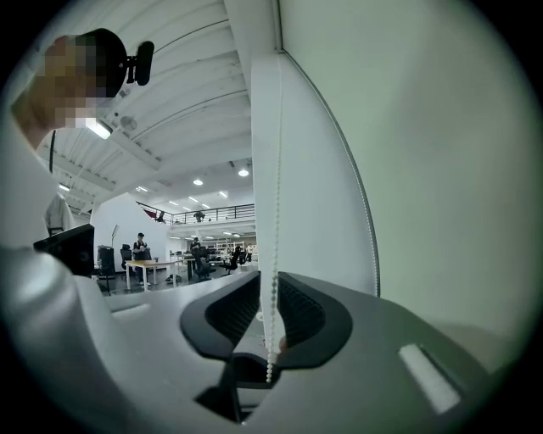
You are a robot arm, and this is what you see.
What margin of depth does the spot at [199, 125] have over the spot at [268, 161], in cm?
Answer:
~101 centimetres
Estimate the real-world distance between the spot at [243, 154] and the spot at [206, 127]. (in cm)
Answer:
~59 centimetres
Which is closer: the spot at [206, 127], the spot at [236, 146]?
Answer:
the spot at [206, 127]
I'm trying to tell which is farther from the camera, the spot at [206, 117] or the spot at [269, 176].
Answer:
the spot at [206, 117]
Let me know the depth of the spot at [243, 154]. (in cm)
Answer:
~161 centimetres
